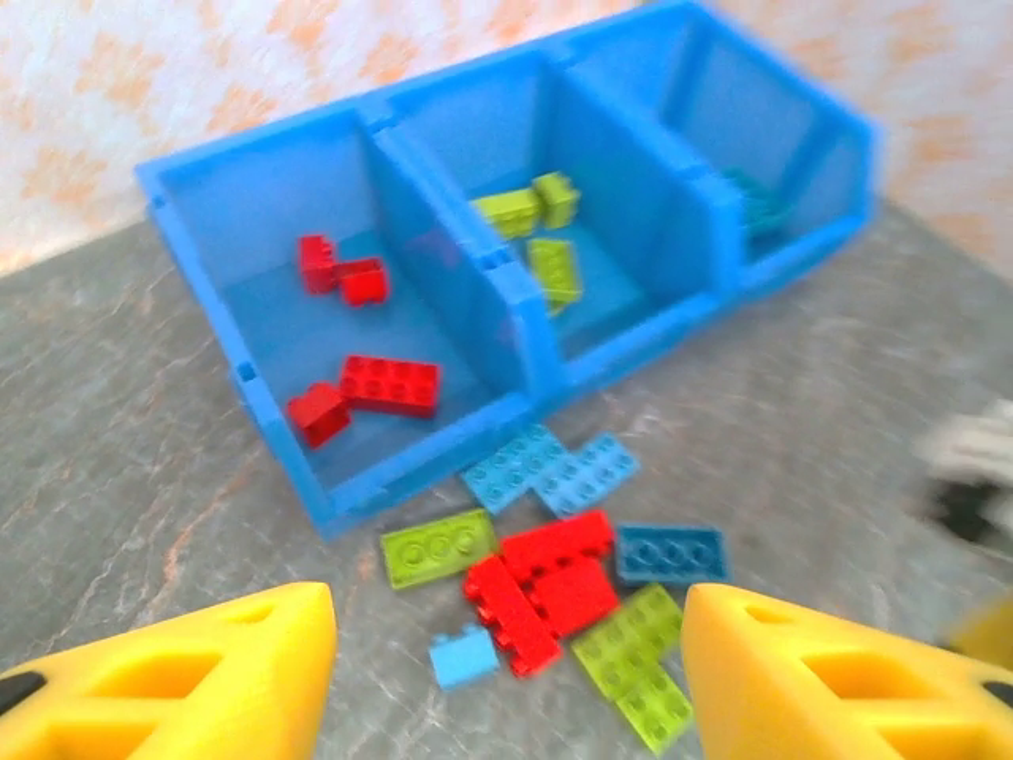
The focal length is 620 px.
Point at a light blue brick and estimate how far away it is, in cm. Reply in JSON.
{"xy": [462, 657], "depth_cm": 31.8}
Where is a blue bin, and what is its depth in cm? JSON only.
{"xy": [382, 170], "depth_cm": 42.1}
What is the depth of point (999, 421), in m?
0.20
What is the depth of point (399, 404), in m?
0.41
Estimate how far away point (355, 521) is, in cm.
35.3
